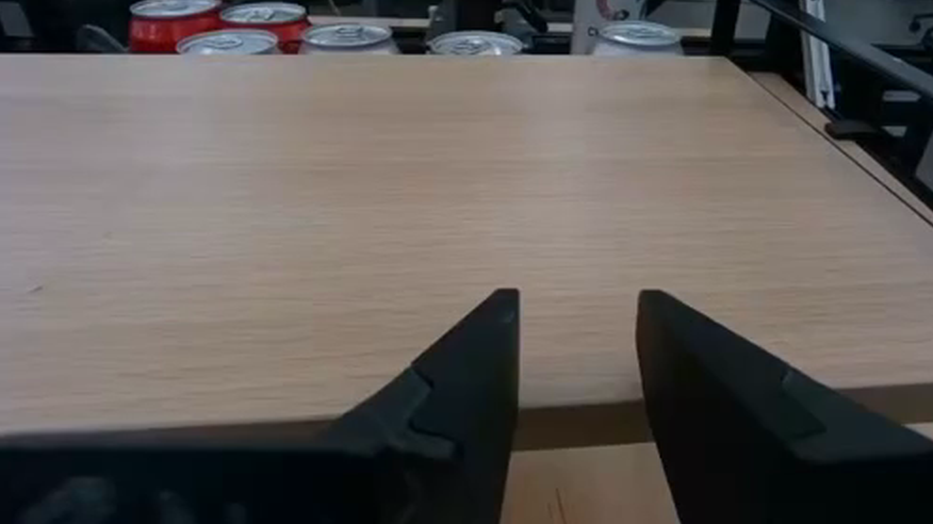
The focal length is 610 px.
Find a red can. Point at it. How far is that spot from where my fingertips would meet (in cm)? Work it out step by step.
Where the fingertips would meet: pixel (584, 321), depth ~ 11.0 cm
Red can: pixel (170, 19), depth ~ 39.7 cm
Ahead = object depth - fingertip depth = 39.7 - 11.0 = 28.7 cm
Right of the fingertips ~ -24.5 cm
Down from the fingertips ~ -14.7 cm
Total distance = sqrt(ahead**2 + right**2 + down**2) = sqrt(28.7**2 + (-24.5)**2 + (-14.7)**2) = 40.5 cm
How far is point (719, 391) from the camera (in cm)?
7.2
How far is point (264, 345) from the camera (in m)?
0.118
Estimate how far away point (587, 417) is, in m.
0.109
